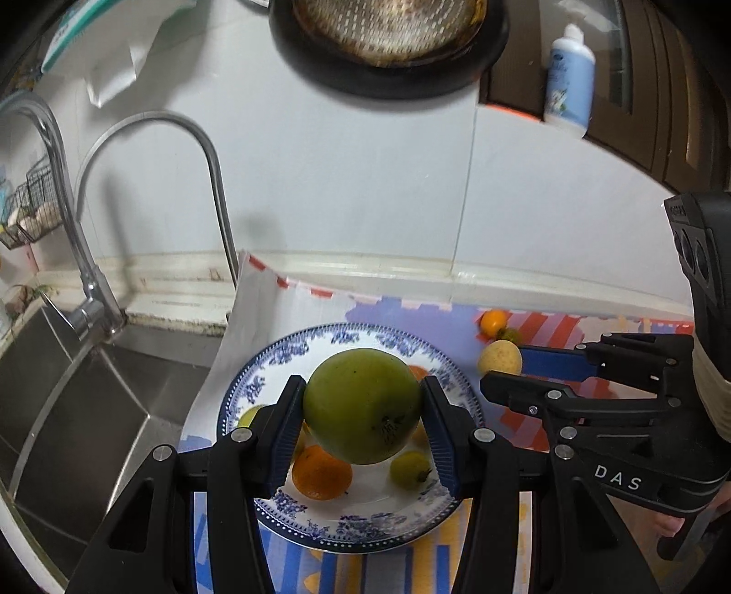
Comparing how far the large green fruit at pixel (362, 405) and the blue-patterned plate at pixel (347, 535) are from the camera, the nearer is the large green fruit.
Comparing how far the point at (461, 493) and the point at (137, 219) are from the camera, the nearer is the point at (461, 493).
Comparing how far the point at (566, 313) and the point at (401, 541) are from the camera, the nearer is the point at (401, 541).
